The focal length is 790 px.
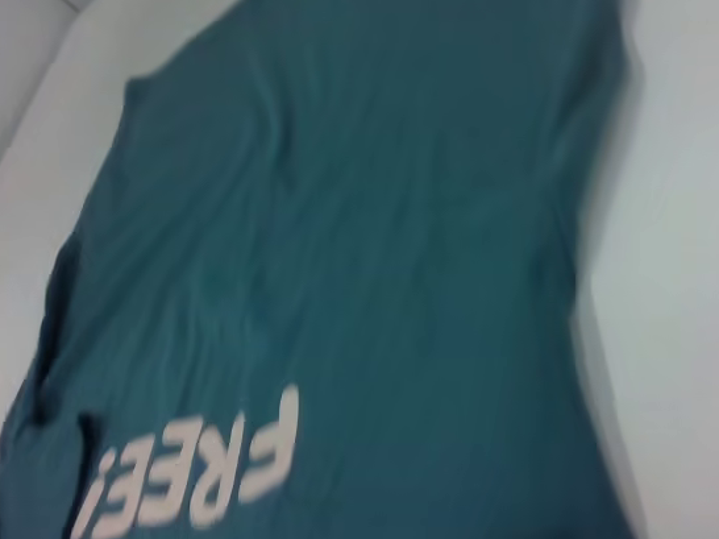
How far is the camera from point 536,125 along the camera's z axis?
0.36 meters

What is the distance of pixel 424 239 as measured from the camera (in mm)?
369

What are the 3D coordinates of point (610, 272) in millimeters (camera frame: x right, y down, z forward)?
(93, 1, 299)

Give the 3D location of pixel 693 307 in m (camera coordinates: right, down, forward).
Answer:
(0.111, 0.013, 0.268)

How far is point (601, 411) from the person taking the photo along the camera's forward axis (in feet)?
0.90

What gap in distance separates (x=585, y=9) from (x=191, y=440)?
0.29 meters

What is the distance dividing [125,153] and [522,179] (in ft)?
1.62

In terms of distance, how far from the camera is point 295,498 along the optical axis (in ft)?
1.10

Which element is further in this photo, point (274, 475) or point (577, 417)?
point (274, 475)

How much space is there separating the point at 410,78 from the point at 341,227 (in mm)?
100

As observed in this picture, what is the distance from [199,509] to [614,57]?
0.28 metres

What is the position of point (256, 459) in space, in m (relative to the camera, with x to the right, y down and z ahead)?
(-0.047, 0.087, 0.367)

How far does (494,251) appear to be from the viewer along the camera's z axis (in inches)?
13.09

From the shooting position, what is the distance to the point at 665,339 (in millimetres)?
270

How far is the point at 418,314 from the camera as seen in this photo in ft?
1.12

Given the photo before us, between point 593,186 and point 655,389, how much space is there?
0.299 ft

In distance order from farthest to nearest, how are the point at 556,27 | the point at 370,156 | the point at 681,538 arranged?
the point at 370,156 → the point at 556,27 → the point at 681,538

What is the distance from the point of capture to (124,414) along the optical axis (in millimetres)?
483

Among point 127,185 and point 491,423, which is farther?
point 127,185

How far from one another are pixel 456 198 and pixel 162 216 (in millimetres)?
309

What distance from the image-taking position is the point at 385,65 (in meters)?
0.48

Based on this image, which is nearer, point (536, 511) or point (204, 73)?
point (536, 511)

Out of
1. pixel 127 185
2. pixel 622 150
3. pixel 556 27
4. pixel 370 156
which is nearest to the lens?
pixel 622 150
